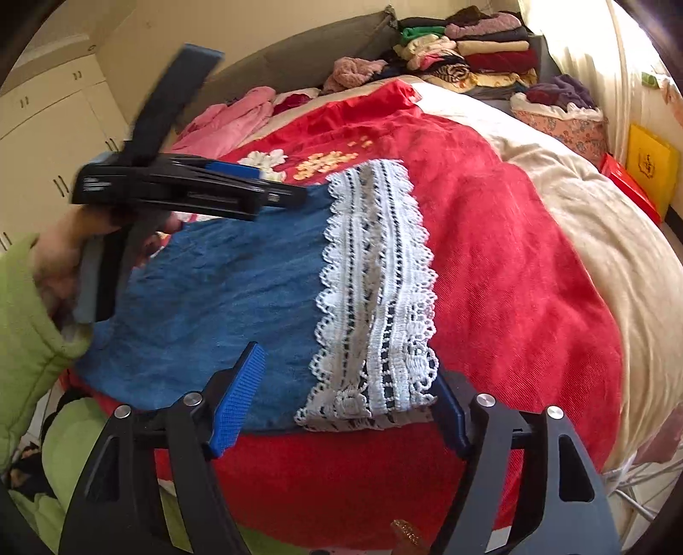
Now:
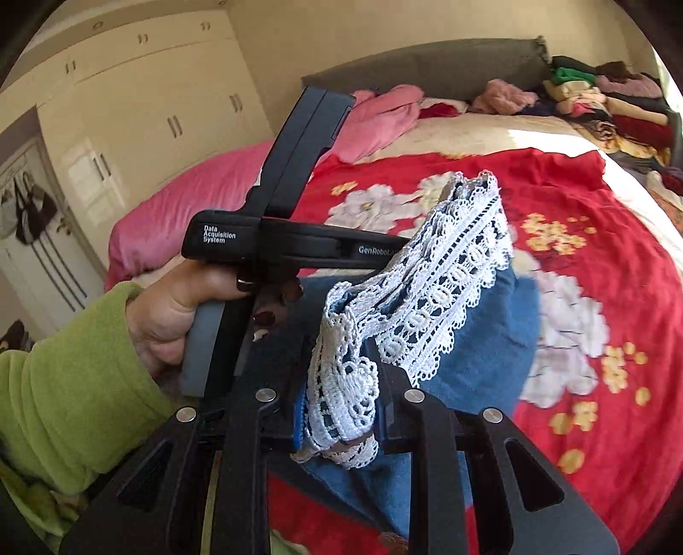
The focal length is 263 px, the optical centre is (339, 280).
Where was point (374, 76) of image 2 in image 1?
[227, 89]
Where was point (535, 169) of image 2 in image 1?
[328, 118]
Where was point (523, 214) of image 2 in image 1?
[304, 158]
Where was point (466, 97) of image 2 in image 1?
[318, 83]
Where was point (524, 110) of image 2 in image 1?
[372, 78]
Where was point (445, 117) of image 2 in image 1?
[296, 106]
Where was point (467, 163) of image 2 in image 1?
[269, 138]
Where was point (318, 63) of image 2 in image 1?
hidden
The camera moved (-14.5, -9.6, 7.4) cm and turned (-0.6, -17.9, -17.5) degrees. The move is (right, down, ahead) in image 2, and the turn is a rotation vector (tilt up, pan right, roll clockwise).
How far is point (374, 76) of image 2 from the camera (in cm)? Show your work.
In image 1: (227, 89)
Lens distortion: too large to triangulate
Depth by eye ≈ 167.4 cm
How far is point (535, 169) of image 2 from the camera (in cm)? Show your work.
In image 1: (328, 118)
Lens distortion: too large to triangulate
Depth by eye ≈ 35.7 cm
